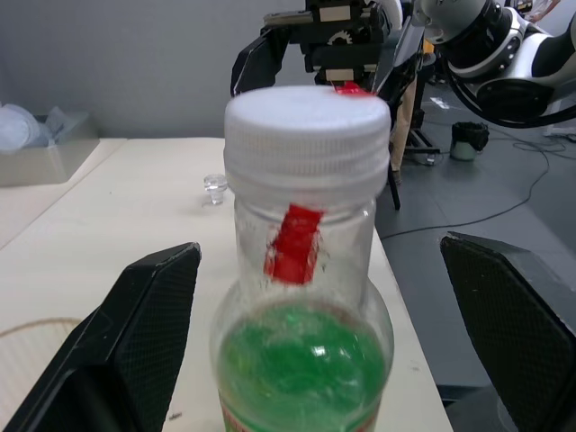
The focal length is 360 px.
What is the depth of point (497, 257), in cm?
7.5
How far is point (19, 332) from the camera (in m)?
0.153
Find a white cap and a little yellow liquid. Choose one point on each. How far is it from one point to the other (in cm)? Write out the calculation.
White cap: at (307, 144), depth ≈ 6.1 cm
Little yellow liquid: at (330, 380), depth ≈ 9.8 cm
Gap across the image ≈ 5.9 cm
Depth gap = 9.8 − 6.1 = 3.7 cm
Distance = √(gap across the image² + depth gap²) = √(5.9² + 3.7²) = 7.0 cm
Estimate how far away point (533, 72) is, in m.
0.283
